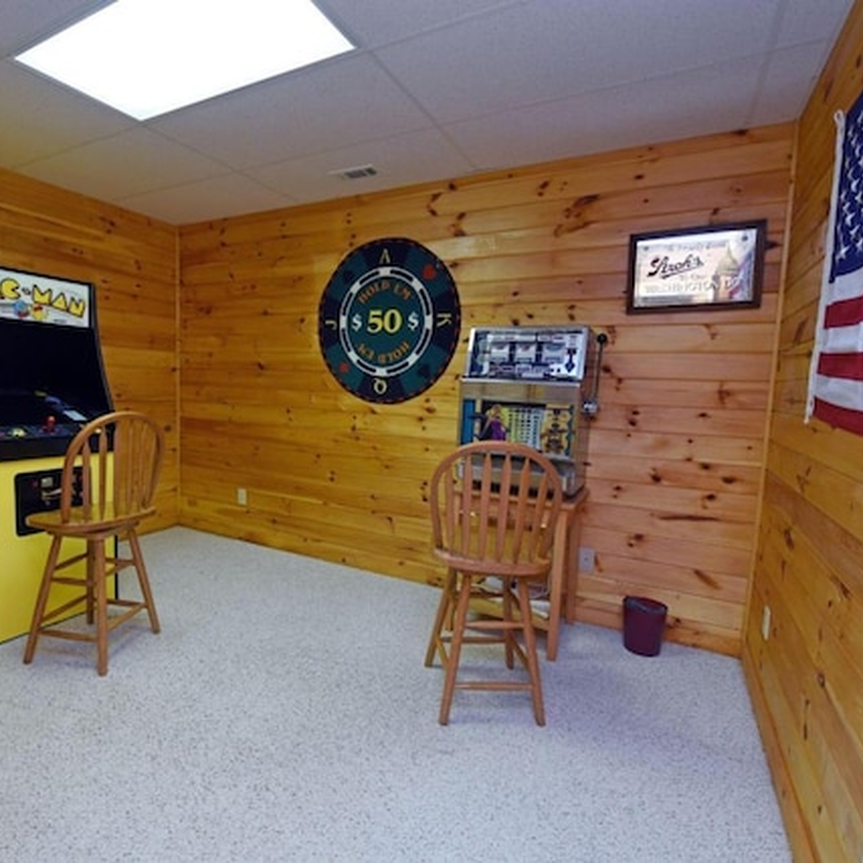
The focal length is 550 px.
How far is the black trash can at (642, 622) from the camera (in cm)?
250.2
